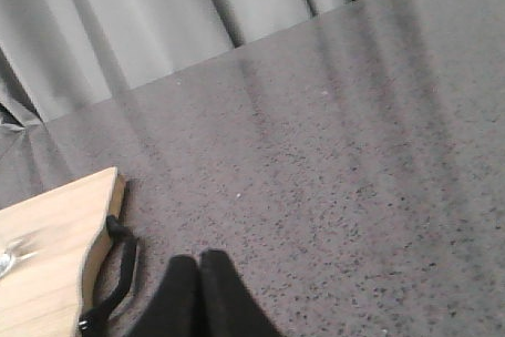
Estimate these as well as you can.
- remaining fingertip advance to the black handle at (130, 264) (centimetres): 17.5
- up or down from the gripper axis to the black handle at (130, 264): down
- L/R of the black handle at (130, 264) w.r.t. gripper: left
